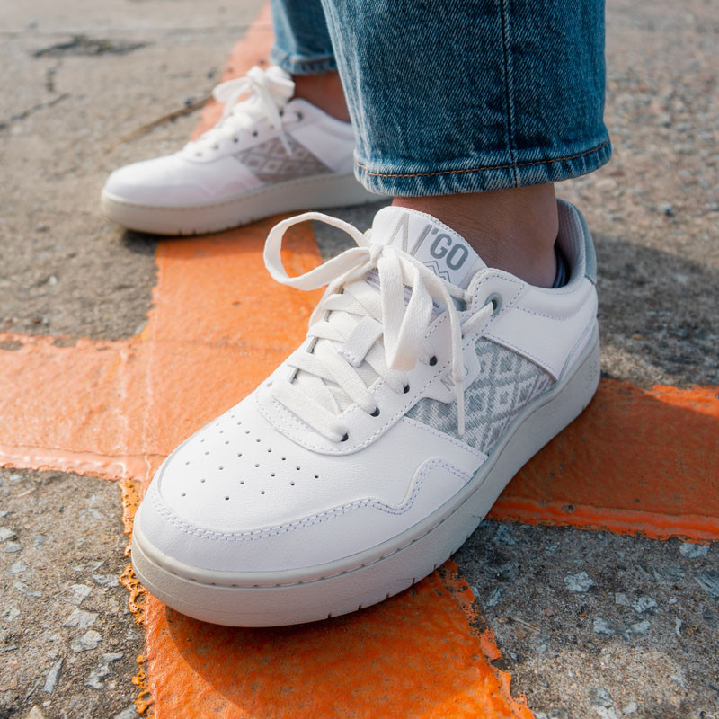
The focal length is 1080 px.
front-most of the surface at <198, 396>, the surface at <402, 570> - the surface at <402, 570>
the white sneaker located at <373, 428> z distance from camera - 530 millimeters
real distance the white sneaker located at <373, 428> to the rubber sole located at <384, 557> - 63 millimeters
